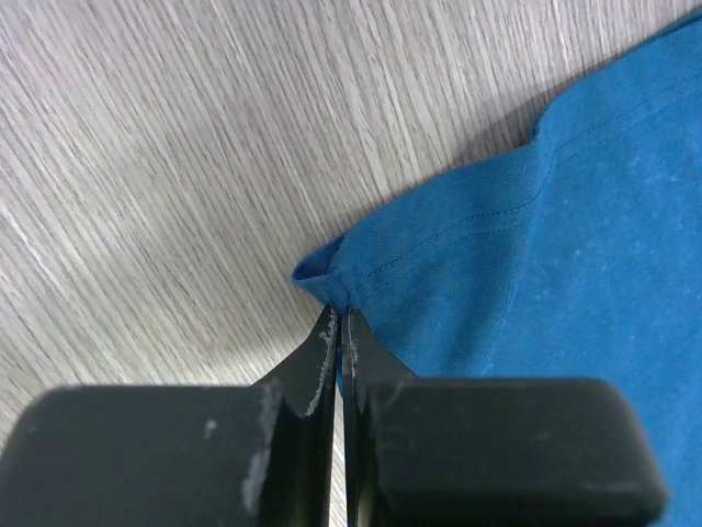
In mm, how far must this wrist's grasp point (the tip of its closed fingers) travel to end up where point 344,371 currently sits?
57

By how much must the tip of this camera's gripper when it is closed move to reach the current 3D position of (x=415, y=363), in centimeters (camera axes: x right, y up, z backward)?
(2.7, -1.9, -1.2)

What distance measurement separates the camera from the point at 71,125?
4.60 inches

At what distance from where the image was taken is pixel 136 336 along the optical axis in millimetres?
136

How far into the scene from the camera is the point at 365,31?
13.1 centimetres

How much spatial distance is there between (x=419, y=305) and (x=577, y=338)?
0.262 ft

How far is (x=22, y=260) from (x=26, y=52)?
0.06 metres

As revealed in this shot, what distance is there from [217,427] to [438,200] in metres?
0.13

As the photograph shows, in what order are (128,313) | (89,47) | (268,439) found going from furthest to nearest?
(128,313)
(89,47)
(268,439)

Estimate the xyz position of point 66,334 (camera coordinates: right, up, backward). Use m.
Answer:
(-0.087, -0.021, -0.130)

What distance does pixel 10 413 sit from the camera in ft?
0.43

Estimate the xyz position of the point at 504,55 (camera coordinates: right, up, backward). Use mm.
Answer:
(52, 72, -145)

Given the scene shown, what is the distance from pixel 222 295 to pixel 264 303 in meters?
0.01

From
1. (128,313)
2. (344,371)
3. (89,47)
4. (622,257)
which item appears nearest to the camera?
(344,371)

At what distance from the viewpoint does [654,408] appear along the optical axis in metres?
0.21

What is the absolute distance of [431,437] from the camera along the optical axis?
0.03m

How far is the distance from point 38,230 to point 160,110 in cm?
4.9

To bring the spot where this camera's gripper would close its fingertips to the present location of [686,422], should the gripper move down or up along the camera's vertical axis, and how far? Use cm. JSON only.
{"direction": "down", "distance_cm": 6.2}

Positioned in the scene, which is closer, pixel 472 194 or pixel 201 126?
pixel 201 126

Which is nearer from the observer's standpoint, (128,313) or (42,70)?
(42,70)

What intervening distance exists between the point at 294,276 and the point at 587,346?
13.5 centimetres

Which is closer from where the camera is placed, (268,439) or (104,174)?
(268,439)

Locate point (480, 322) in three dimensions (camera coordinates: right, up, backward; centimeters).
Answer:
(4.9, -2.2, -16.5)

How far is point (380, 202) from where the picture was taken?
147mm

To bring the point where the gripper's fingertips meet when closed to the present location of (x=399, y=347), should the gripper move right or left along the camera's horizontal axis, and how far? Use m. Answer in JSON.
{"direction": "right", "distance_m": 0.021}

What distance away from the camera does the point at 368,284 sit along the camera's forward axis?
0.15m

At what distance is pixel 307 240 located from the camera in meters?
0.14
